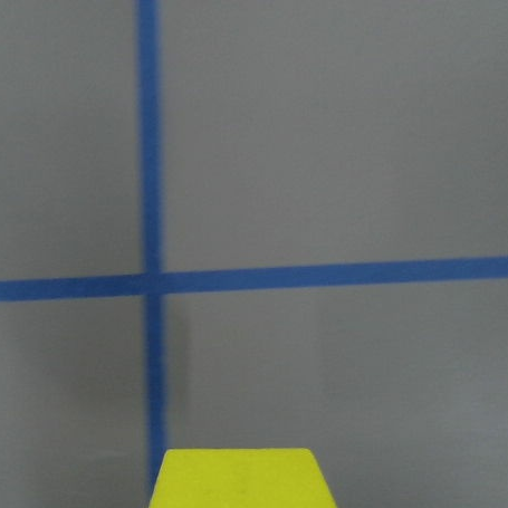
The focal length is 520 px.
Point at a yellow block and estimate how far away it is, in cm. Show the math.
Pixel: (266, 491)
Opposite edges: (154, 492), (328, 492)
Size in the image = 328 − 154 = 174 px
Actual size ≈ 5.0 cm
Distance = focal length × actual size / size in the image = 520 × 5.0 / 174 = 14.9 cm
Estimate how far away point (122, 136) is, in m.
0.240
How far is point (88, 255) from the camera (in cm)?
24.6
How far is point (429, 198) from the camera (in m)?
0.236
